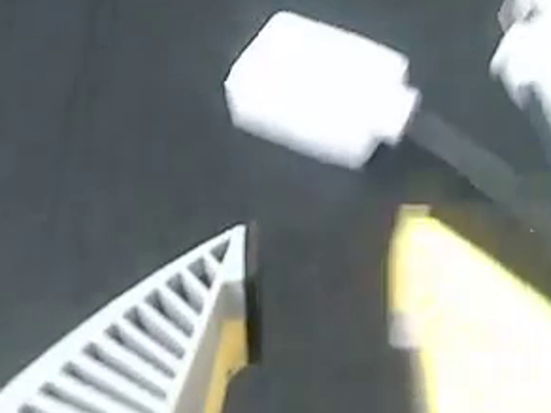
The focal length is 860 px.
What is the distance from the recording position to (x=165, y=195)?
0.850 feet

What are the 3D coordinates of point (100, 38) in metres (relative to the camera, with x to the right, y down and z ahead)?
(-0.061, -0.058, 0.294)

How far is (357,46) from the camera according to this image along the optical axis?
25.6 centimetres

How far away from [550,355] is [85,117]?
207 mm

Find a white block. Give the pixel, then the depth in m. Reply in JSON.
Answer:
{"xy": [319, 89], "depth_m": 0.252}

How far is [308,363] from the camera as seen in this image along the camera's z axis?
0.23 metres

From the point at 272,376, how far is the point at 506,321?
131 mm

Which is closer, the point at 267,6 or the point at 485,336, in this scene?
the point at 485,336

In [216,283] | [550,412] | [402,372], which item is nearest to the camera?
[550,412]

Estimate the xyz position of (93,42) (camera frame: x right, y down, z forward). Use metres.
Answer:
(-0.063, -0.057, 0.294)

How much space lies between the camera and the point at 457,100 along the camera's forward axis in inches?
10.41

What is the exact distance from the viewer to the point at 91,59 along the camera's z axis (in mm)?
290

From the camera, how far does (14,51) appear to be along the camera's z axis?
0.30 m

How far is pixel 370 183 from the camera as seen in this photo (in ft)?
0.83

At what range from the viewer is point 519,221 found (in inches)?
9.52

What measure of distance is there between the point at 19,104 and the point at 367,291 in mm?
131

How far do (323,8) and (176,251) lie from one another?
0.332 feet

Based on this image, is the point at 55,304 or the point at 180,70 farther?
the point at 180,70
